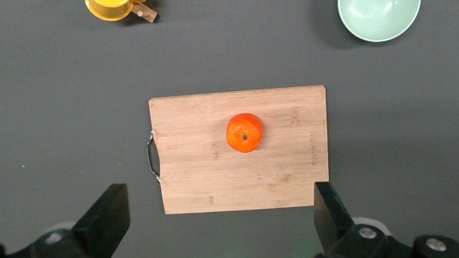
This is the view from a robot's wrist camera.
Measured sideways from the fingers, the position of the orange is 0.014m to the right.
The remaining forward travel before the fingers are even with the orange is 0.380m.
